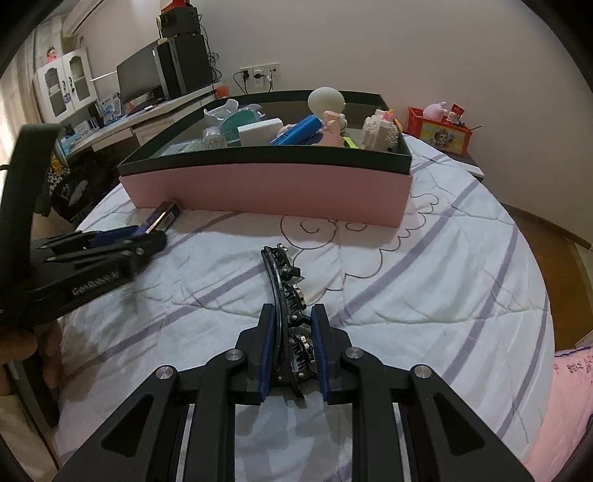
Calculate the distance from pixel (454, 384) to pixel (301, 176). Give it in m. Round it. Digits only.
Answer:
0.16
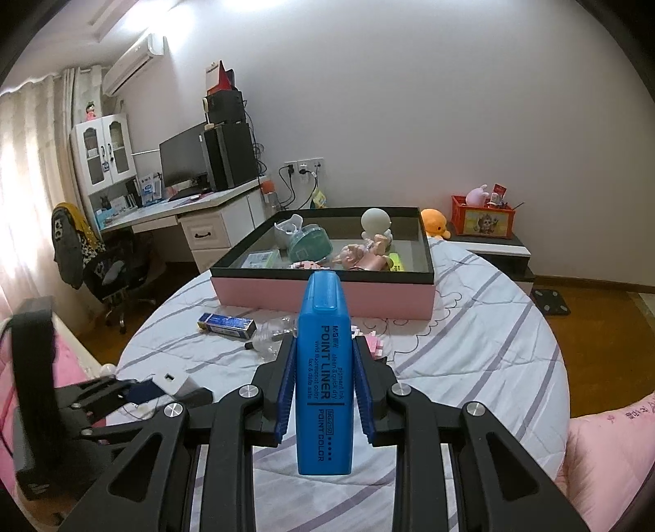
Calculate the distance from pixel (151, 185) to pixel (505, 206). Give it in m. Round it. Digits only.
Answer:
2.56
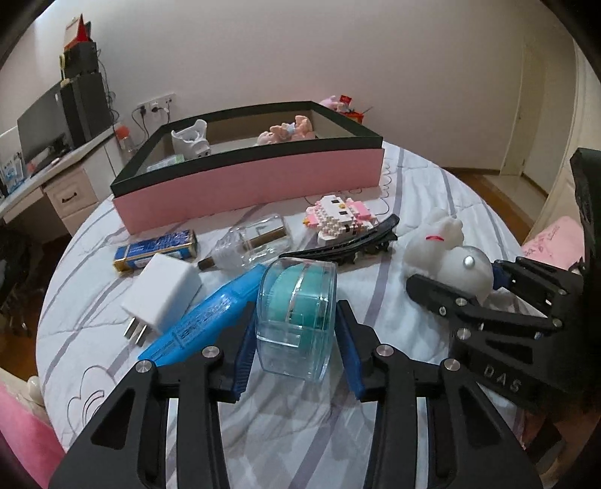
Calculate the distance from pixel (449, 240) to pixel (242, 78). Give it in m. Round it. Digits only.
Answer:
1.33
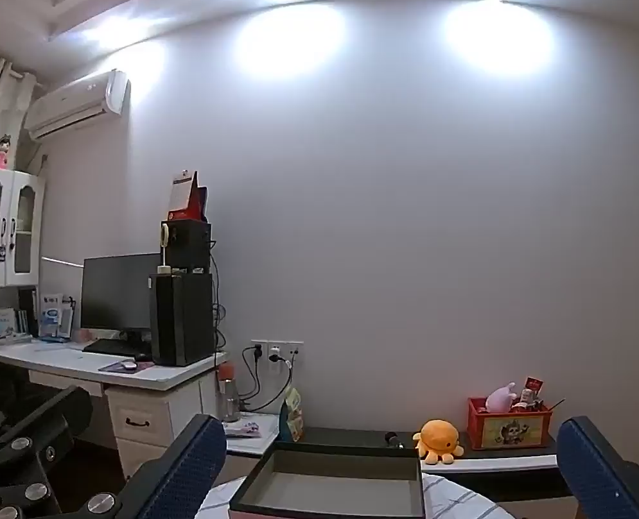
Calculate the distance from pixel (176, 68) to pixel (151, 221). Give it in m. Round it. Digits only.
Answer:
0.87
